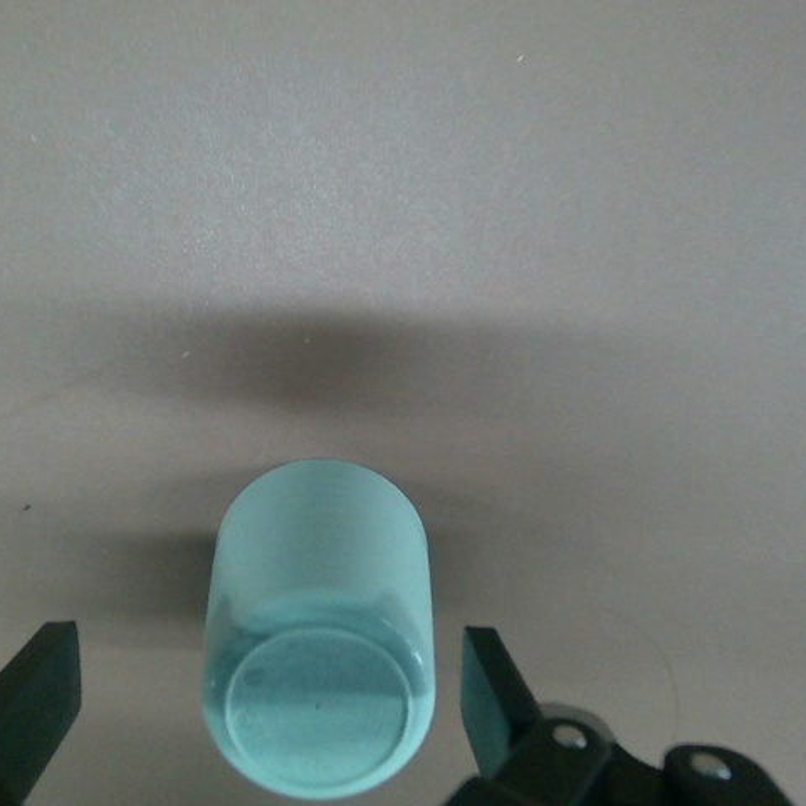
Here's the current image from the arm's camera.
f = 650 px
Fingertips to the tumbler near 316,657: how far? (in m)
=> roughly 0.021 m
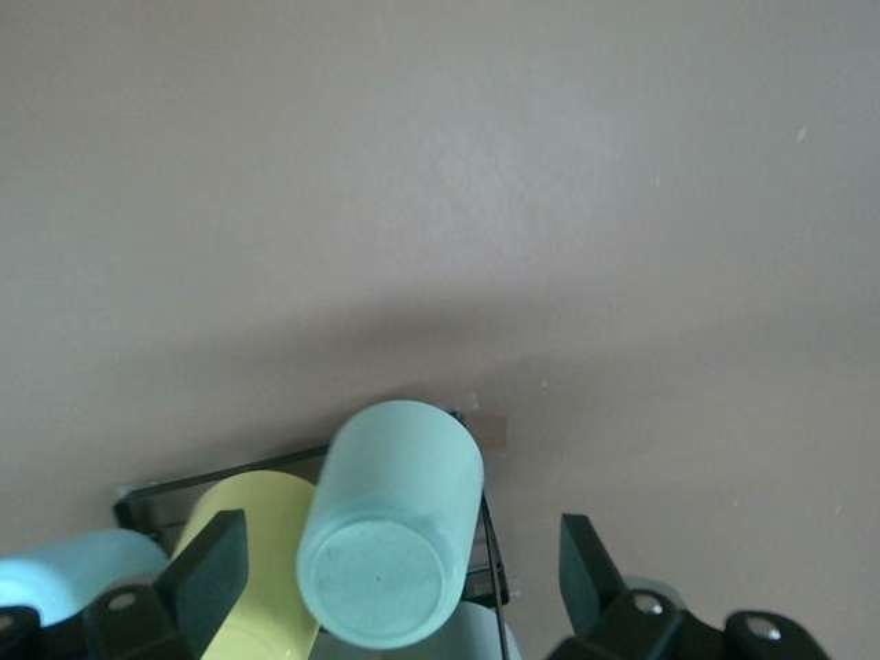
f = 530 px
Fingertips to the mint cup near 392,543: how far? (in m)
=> roughly 0.022 m
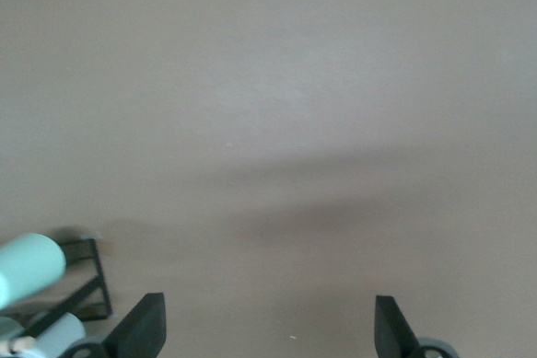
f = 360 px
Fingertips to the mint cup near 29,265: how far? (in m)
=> roughly 0.416 m
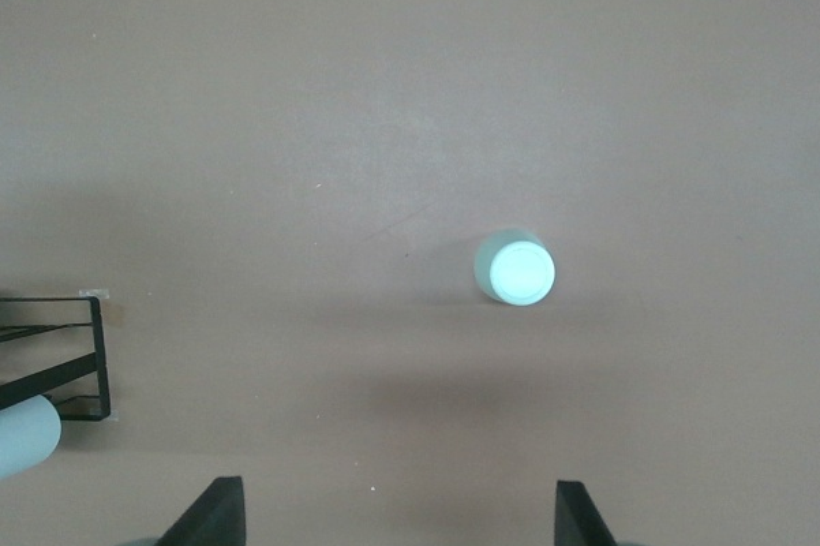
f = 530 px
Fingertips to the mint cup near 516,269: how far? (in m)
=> roughly 0.308 m
